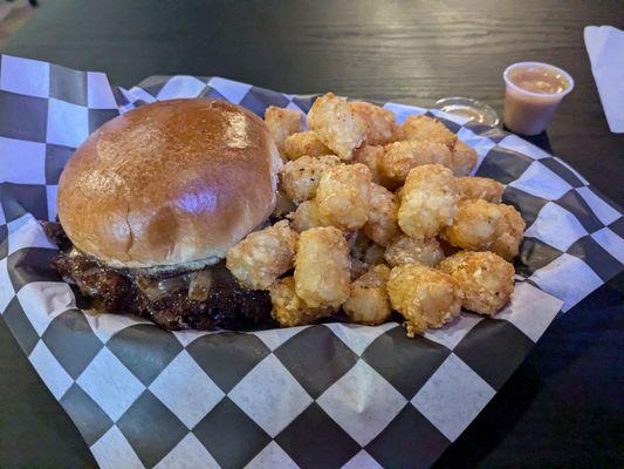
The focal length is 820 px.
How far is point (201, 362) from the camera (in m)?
0.398
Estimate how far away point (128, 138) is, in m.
0.438
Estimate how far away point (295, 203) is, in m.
0.467
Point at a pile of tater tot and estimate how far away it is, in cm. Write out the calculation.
Pixel: (378, 222)
Opposite edges: (278, 201), (516, 252)
Apparent size = sqrt((516 - 278)^2 + (252 - 201)^2) = 243 px
Real size ≈ 13.0 cm
Depth = focal length * real size / apparent size = 820 * 13.0 / 243 = 43.9 cm
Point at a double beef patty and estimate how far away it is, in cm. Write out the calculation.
Pixel: (163, 292)
Opposite edges: (53, 266), (271, 318)
Apparent size = sqrt((271 - 53)^2 + (318 - 266)^2) = 224 px
Real size ≈ 11.8 cm
Depth = focal length * real size / apparent size = 820 * 11.8 / 224 = 43.2 cm
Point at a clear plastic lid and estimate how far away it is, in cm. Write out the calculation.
Pixel: (468, 109)
Opposite edges: (437, 101), (499, 119)
Apparent size = sqrt((499 - 437)^2 + (119 - 101)^2) = 65 px
Real size ≈ 4.9 cm
Depth = focal length * real size / apparent size = 820 * 4.9 / 65 = 61.8 cm
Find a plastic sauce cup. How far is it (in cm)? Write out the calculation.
Pixel: (532, 102)
Opposite edges: (514, 131), (550, 65)
Apparent size = sqrt((550 - 514)^2 + (131 - 65)^2) = 75 px
Real size ≈ 5.4 cm
Depth = focal length * real size / apparent size = 820 * 5.4 / 75 = 59.0 cm
